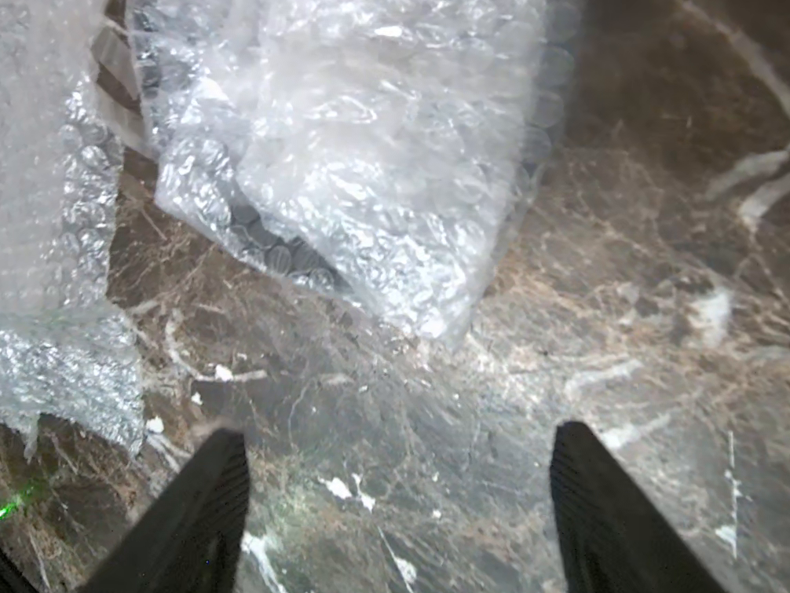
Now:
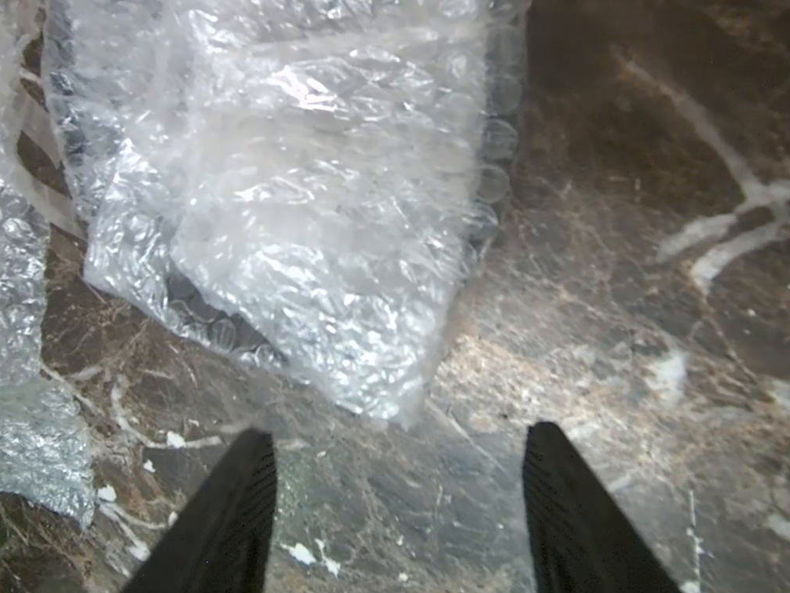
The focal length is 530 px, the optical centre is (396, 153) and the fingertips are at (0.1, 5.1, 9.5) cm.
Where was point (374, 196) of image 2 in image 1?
[433, 121]
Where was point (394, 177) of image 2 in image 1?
[453, 100]
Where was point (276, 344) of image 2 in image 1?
[332, 262]
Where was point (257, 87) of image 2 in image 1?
[328, 16]
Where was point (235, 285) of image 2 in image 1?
[297, 202]
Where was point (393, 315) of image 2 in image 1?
[446, 233]
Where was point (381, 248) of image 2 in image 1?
[438, 169]
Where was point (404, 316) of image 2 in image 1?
[457, 235]
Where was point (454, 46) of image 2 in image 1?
out of view
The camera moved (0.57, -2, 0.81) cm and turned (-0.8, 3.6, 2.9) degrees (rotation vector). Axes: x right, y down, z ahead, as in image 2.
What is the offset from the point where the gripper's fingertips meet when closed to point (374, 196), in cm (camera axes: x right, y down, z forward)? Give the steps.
Same point in image 1: (433, 121)
Lens distortion: small
Without the rotation = (433, 121) rotated by (0.8, -3.6, -2.9) degrees = (398, 113)
Disparity in y = 113 − 196 = -83 px
Pixels from centre = 113 − 153 = -40 px
Depth = (focal length × move down − pixels from centre × move ahead) ÷ disparity = (530 × (-2) − (-40) × 0.81) ÷ (-83) = (-1060 − (-32.4)) ÷ (-83) = -1027.6 ÷ (-83) = 12.4 cm
Right of the camera = (x − centre x) × depth ÷ focal length = (374 − 396) × 12.4 ÷ 530 = -0.5 cm
Down from the camera = (y − centre y) × depth ÷ focal length = (196 − 153) × 12.4 ÷ 530 = 1.0 cm
Offset = (right, down, depth) − fingertips = (-0.5, 1.0, 12.4) − (0.1, 5.1, 9.5) = (-0.6, -4.1, 2.9) cm
Would the fingertips close on that exact spot? no
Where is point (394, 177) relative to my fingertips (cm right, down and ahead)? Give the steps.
Same point in image 1: (453, 100)
Lens distortion: small
Without the rotation = (453, 100) rotated by (0.8, -3.6, -2.9) degrees = (417, 91)
Disparity in y = 91 − 177 = -86 px
Pixels from centre = 91 − 153 = -62 px
Depth = (focal length × move down − pixels from centre × move ahead) ÷ disparity = (530 × (-2) − (-62) × 0.81) ÷ (-86) = (-1060 − (-50.22)) ÷ (-86) = -1009.78 ÷ (-86) = 11.7 cm
Right of the camera = (x − centre x) × depth ÷ focal length = (394 − 396) × 11.7 ÷ 530 = 0.0 cm
Down from the camera = (y − centre y) × depth ÷ focal length = (177 − 153) × 11.7 ÷ 530 = 0.5 cm
Offset = (right, down, depth) − fingertips = (0.0, 0.5, 11.7) − (0.1, 5.1, 9.5) = (-0.1, -4.6, 2.2) cm
Would the fingertips close on that exact spot? no
